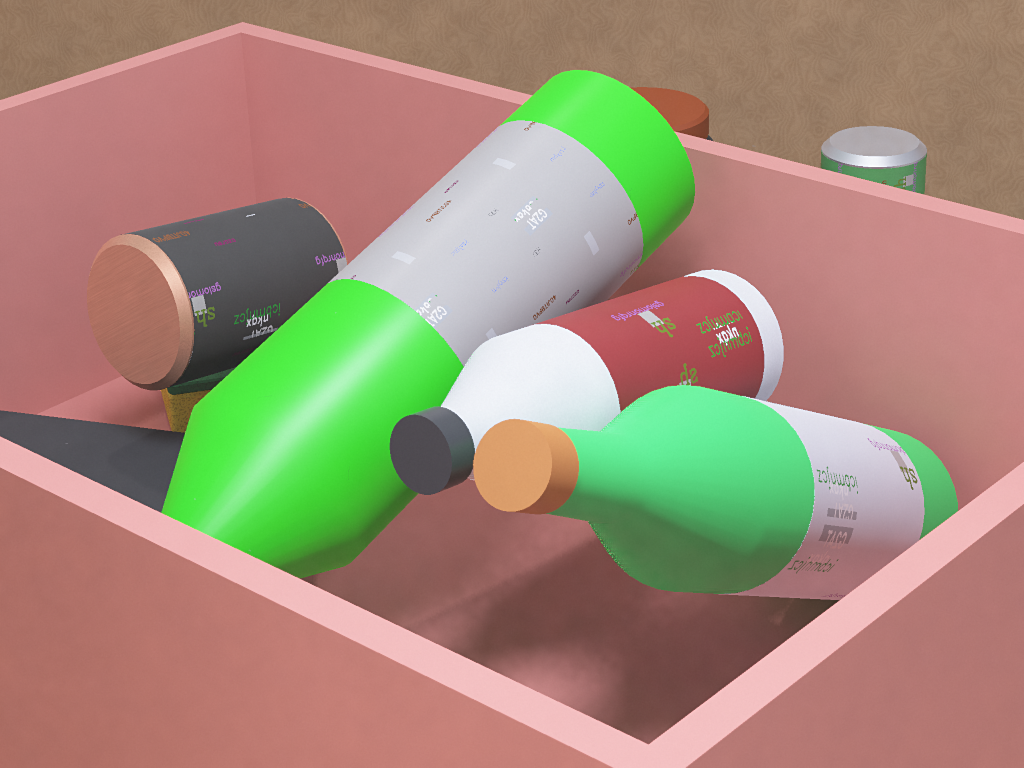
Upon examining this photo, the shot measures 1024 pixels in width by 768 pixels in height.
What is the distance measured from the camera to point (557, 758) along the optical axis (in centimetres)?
57.4

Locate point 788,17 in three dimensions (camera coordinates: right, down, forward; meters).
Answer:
(0.182, -0.242, 1.403)

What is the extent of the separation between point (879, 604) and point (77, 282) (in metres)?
0.610

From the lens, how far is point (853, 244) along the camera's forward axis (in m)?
0.933

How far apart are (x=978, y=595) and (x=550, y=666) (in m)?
0.269

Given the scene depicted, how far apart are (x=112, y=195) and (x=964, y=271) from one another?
1.518 ft

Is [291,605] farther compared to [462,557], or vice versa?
[462,557]

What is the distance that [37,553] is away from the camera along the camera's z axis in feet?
2.372

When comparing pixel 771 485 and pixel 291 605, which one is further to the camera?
pixel 771 485

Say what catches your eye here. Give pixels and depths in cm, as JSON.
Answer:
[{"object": "can", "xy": [207, 288], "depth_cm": 97.0}]

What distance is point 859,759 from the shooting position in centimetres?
63.7

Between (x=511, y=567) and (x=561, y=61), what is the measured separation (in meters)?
0.583

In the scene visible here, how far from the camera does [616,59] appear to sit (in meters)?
1.453

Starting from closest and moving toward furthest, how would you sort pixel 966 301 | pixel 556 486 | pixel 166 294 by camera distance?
pixel 556 486
pixel 966 301
pixel 166 294

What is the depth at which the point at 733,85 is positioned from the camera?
1435 mm

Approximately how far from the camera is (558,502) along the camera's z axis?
689 millimetres

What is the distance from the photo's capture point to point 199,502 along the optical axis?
809 mm

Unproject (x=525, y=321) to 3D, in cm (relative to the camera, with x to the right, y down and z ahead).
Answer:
(0.6, -2.6, 87.1)
